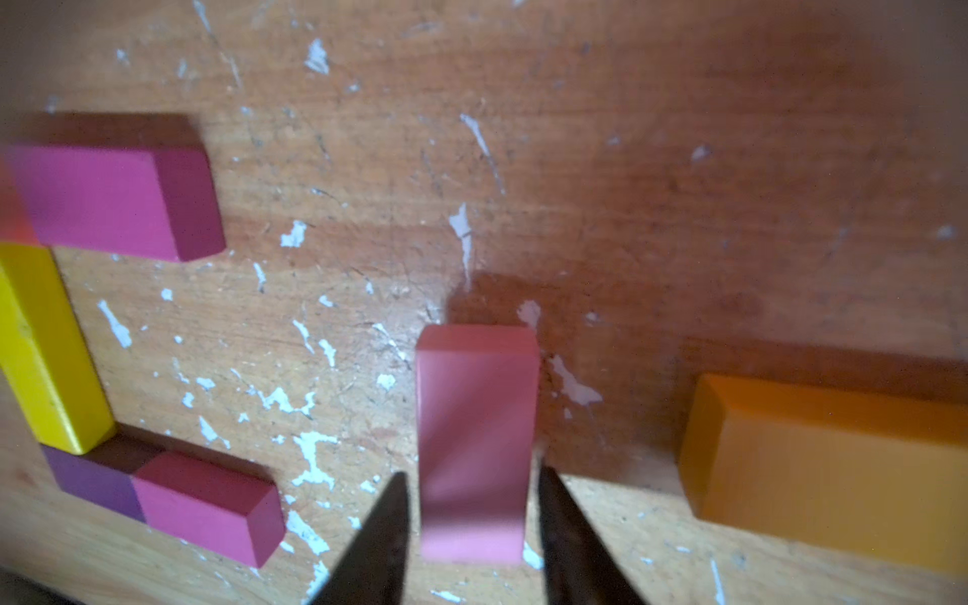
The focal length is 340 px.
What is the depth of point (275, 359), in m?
0.122
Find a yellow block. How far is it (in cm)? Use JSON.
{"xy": [825, 467], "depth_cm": 6.9}
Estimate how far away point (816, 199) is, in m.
0.068
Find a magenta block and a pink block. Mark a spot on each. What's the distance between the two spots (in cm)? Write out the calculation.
Magenta block: at (132, 202), depth ≈ 9.5 cm
Pink block: at (479, 364), depth ≈ 7.6 cm
Offset across the image ≈ 10.5 cm
Depth offset = 9.5 - 7.6 = 1.9 cm
Straight-line distance = √(offset across the image² + depth offset²) = √(10.5² + 1.9²) = 10.7 cm
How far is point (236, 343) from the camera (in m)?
0.125
